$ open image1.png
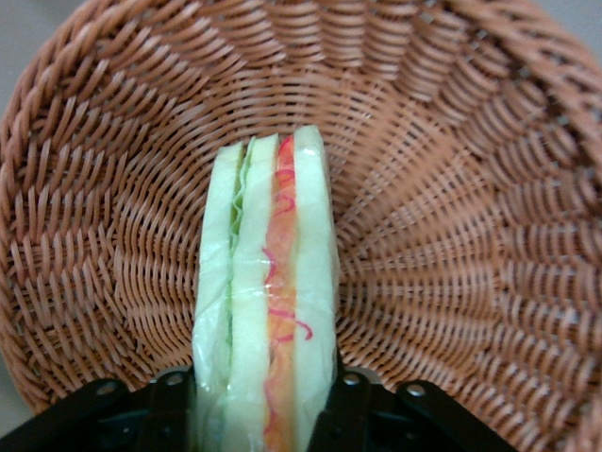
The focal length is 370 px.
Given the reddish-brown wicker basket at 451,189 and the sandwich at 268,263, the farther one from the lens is the reddish-brown wicker basket.
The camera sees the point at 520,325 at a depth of 18.1 cm.
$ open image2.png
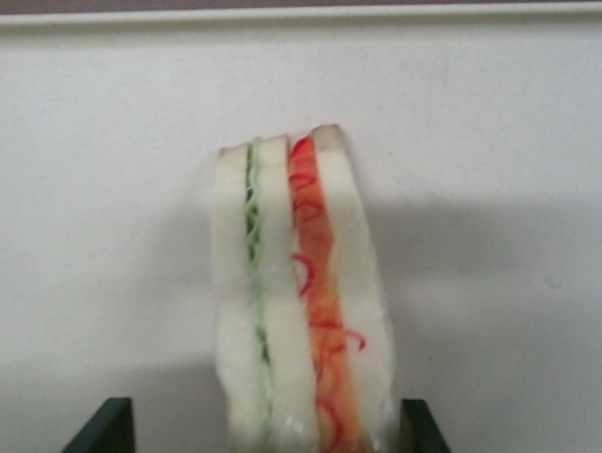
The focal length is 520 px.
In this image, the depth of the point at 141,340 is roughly 21.0 cm.
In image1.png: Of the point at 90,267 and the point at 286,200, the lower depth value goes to the point at 286,200.
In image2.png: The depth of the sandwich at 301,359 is 13.3 cm.
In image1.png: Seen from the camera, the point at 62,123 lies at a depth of 16.5 cm.
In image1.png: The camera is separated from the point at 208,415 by 11.1 cm.
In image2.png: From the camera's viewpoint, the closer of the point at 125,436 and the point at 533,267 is the point at 125,436.
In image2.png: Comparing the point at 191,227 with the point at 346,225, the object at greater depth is the point at 191,227.
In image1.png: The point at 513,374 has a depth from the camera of 18.0 cm.
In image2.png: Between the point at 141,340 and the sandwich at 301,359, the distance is 10.2 cm.
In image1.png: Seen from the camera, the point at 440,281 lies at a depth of 18.8 cm.
